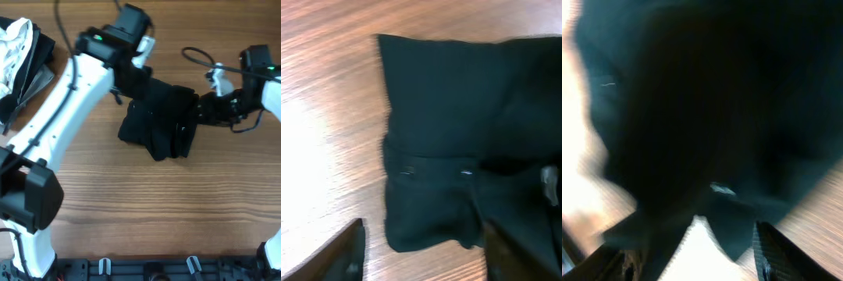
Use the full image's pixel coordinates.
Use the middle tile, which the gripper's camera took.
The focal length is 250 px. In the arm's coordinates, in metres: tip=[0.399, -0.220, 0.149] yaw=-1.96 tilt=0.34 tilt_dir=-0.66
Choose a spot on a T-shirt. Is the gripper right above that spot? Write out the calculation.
T-shirt: pixel (473, 117)
Where the gripper would land: (410, 156)
Offset right in the image ≈ 0.060 m
Offset up in the image ≈ 0.038 m
Image right, in the arm's axes = (cos(yaw), sin(yaw)) = (cos(-1.96), sin(-1.96)) = (-0.379, -0.925)
Image up, in the arm's axes = (-sin(yaw), cos(yaw)) = (0.925, -0.379)
Move = offset right × image right + offset up × image up = 0.060 × (-0.379, -0.925) + 0.038 × (0.925, -0.379) = (0.012, -0.070) m
Target = tip + move = (0.399, -0.220) + (0.012, -0.070) = (0.411, -0.290) m
Length of the move = √(0.012² + (-0.070)²) = 0.071 m
Lined up (within 0.02 m)? 0.071 ≥ 0.02, so no
